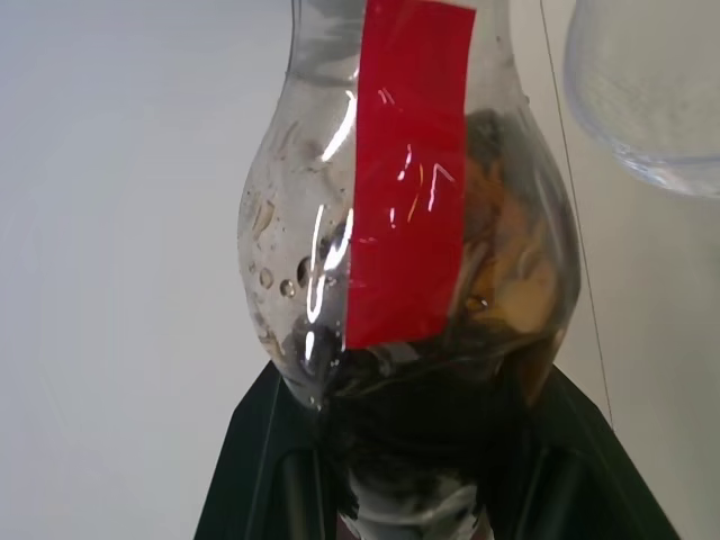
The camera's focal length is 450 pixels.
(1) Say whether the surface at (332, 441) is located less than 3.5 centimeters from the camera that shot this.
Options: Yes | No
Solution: No
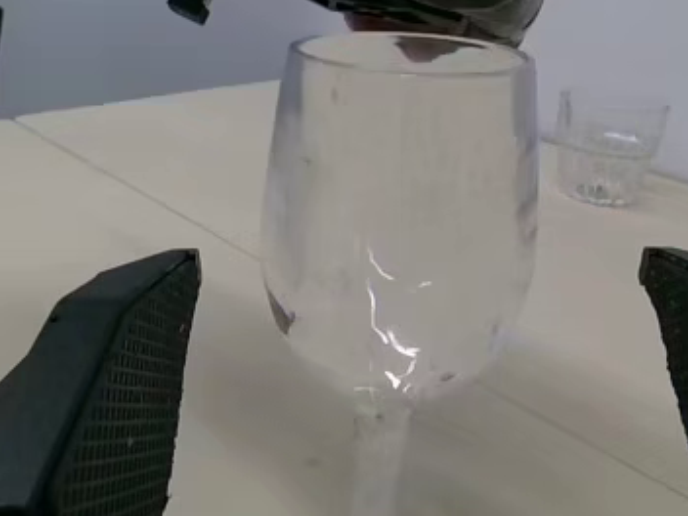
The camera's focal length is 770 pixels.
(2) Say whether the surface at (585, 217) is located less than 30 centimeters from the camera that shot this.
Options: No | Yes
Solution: No
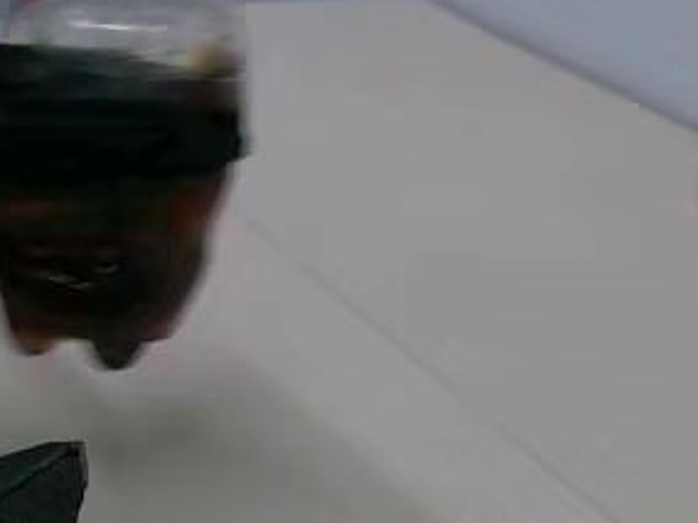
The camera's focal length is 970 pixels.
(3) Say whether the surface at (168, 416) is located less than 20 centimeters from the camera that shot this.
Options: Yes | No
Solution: No
